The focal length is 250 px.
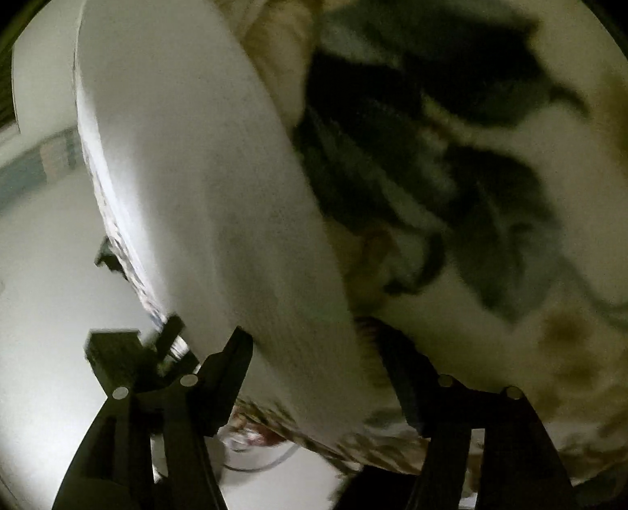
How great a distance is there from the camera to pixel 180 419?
0.05 m

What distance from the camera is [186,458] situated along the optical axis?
0.04 m

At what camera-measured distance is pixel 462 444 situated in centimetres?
4.1

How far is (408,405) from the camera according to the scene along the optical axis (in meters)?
0.06

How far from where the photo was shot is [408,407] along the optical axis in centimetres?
6.3

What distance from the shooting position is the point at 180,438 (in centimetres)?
4.4

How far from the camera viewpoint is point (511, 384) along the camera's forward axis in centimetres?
5.7
